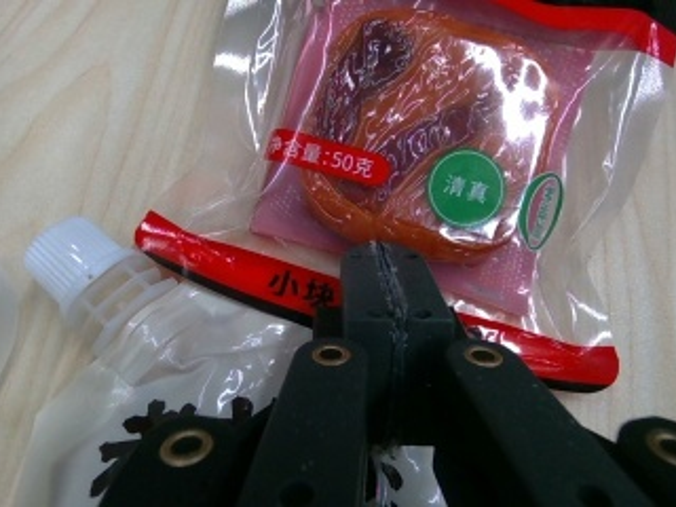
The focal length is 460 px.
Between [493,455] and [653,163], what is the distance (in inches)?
4.99

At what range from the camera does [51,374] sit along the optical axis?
0.337ft

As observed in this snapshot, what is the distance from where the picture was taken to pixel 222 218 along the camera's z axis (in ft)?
0.399

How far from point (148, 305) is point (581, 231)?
114mm

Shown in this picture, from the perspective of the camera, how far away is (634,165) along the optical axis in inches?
5.43

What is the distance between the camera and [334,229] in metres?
0.103

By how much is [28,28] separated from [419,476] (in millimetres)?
171

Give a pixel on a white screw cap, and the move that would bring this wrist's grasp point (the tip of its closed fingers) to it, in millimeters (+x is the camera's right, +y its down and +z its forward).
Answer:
[72,254], offset (-66, -7, -17)

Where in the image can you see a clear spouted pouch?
[144,349]

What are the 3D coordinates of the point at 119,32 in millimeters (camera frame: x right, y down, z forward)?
(-70, -71, 147)

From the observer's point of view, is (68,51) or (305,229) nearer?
(305,229)

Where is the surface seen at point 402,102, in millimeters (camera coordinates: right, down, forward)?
(15, -36, 108)

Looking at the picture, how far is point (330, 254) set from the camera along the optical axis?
0.107 m

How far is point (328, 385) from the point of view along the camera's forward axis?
0.062 m

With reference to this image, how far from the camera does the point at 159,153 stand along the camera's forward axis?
129mm

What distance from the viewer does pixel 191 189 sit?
0.410 ft

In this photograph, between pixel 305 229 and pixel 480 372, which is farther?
pixel 305 229

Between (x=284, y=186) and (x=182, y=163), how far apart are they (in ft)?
0.121
